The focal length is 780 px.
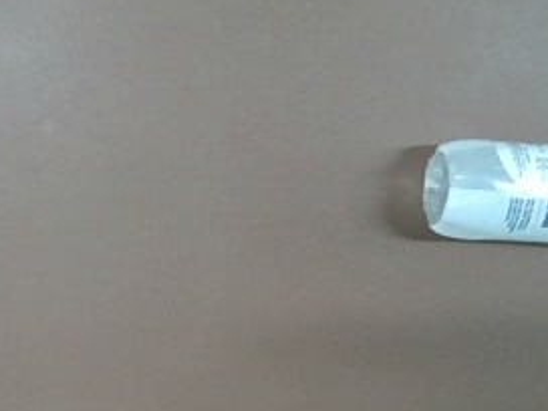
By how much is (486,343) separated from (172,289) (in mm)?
266

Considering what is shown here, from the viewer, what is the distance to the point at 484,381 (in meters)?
0.682

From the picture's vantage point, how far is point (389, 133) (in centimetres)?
65.2

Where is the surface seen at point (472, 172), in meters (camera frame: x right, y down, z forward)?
(0.140, -0.023, 0.592)

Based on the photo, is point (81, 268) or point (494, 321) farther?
point (494, 321)

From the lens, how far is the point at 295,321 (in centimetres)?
65.8

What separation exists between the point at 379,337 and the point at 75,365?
25.6 cm

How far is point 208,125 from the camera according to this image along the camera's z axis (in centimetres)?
63.4

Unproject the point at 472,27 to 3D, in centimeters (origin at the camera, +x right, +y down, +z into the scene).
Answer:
(15.2, -13.9, 65.1)

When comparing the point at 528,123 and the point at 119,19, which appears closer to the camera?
the point at 119,19

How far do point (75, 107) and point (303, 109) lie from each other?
18.3cm

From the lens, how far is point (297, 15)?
0.633 metres

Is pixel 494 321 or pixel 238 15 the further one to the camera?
pixel 494 321

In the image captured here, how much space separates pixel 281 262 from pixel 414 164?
5.23 inches

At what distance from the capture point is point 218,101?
24.92 inches

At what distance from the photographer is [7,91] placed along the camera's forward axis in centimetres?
61.2

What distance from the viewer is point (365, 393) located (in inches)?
26.41

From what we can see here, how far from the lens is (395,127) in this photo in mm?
652

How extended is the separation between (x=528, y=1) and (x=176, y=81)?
28.2 cm

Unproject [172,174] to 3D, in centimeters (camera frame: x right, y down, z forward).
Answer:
(-8.4, -2.5, 63.4)

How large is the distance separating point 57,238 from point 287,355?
21.5cm
